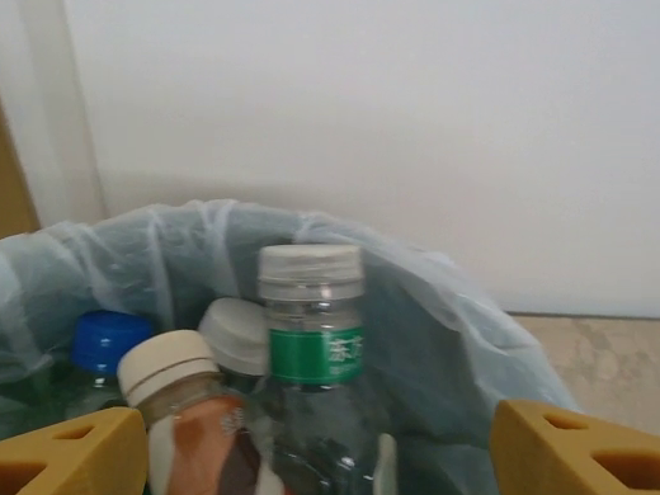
The spot at (175, 292) has a depth from the camera of 219 millimeters.
distance from the spot at (220, 404) to the spot at (267, 326) is roughly 39 millimeters
Ranking the spot at (340, 39) and the spot at (267, 326) by depth, the farther comes out as the spot at (340, 39).
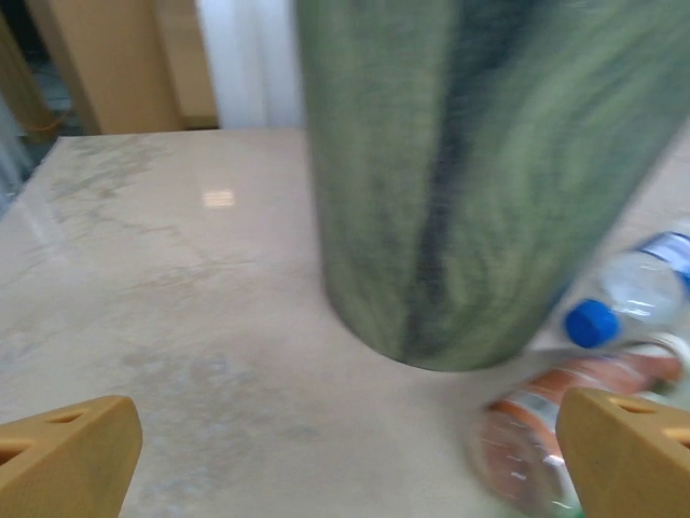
The brown-orange bottle @ (530, 419) has a depth from the camera of 201 millimeters.
distance from the blue-capped bottle @ (636, 297) to the brown-orange bottle @ (530, 419) is roughly 145 millimeters
Ranking the spot at (577, 111) and the blue-capped bottle @ (636, 297) by depth, the farther comes out as the blue-capped bottle @ (636, 297).
